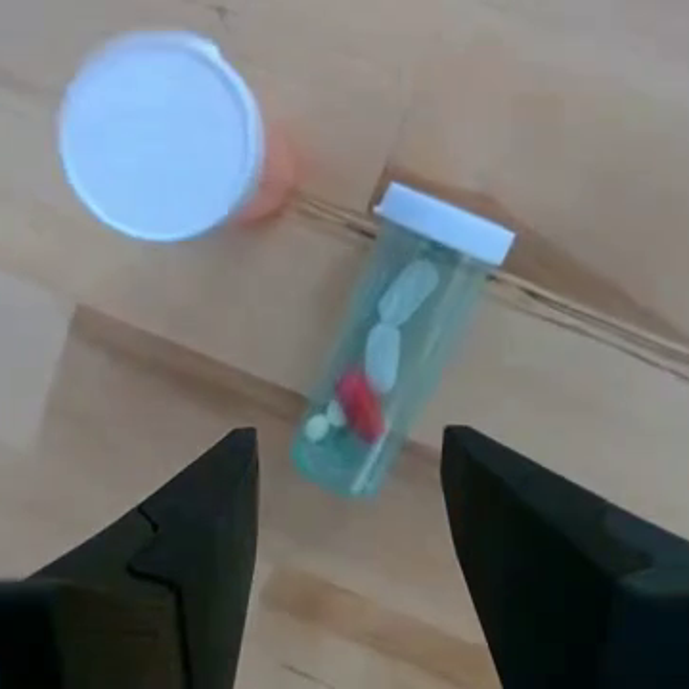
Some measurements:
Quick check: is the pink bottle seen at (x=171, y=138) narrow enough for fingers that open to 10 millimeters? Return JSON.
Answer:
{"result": false}
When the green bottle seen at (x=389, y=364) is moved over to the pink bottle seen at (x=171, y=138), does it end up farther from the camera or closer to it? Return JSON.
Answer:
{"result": "closer"}
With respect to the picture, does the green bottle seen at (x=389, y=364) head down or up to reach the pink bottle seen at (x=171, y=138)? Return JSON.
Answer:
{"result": "up"}
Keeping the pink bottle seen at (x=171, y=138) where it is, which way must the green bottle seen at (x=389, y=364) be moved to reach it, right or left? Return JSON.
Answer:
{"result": "left"}
